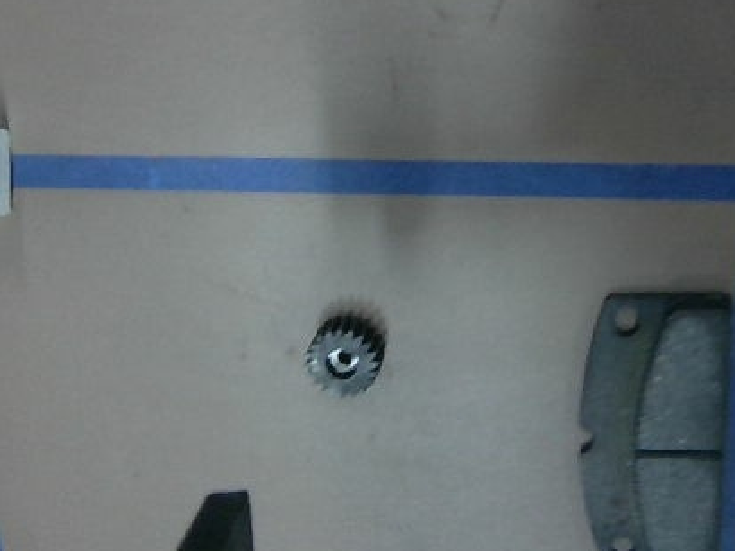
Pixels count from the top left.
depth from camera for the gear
25.6 cm.

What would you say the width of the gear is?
2.3 cm.

